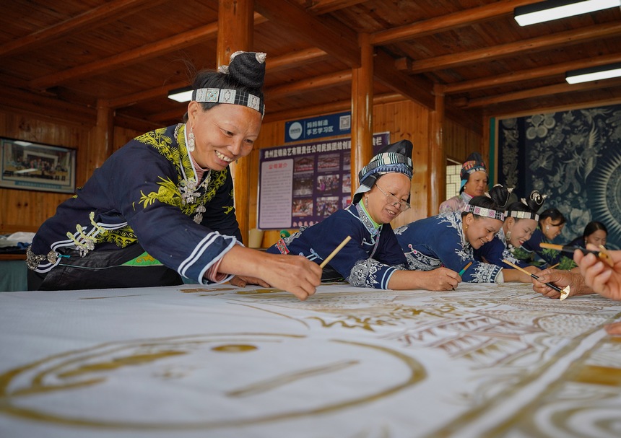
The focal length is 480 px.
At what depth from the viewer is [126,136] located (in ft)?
29.6

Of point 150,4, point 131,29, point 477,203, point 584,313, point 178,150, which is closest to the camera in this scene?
point 584,313

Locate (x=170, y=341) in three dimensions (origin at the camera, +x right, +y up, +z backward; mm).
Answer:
(-214, -187, -738)

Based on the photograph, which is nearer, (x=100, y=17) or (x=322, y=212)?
(x=100, y=17)

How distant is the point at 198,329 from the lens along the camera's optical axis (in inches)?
33.4

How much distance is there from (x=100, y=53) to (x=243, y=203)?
4.00m

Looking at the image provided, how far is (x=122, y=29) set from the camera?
5629 millimetres

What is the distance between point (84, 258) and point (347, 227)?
1.10 metres

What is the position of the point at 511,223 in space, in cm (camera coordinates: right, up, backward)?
(168, -4, -404)

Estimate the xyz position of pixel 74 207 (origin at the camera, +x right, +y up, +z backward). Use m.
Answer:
(-0.83, 0.04, -1.70)

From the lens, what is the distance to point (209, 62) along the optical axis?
6.65 meters

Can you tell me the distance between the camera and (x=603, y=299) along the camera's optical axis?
1.73m

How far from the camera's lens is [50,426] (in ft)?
1.35

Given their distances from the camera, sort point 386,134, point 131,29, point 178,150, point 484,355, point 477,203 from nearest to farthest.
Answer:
point 484,355 < point 178,150 < point 477,203 < point 131,29 < point 386,134

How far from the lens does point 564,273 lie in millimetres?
1914

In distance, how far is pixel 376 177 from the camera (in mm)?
2381

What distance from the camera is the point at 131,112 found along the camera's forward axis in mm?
8805

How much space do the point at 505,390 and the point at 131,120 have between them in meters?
9.26

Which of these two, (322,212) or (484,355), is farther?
(322,212)

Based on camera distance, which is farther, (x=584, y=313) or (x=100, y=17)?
(x=100, y=17)

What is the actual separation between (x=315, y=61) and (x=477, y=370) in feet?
20.0

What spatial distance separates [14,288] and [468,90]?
614cm

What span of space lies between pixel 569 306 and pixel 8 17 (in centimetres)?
622
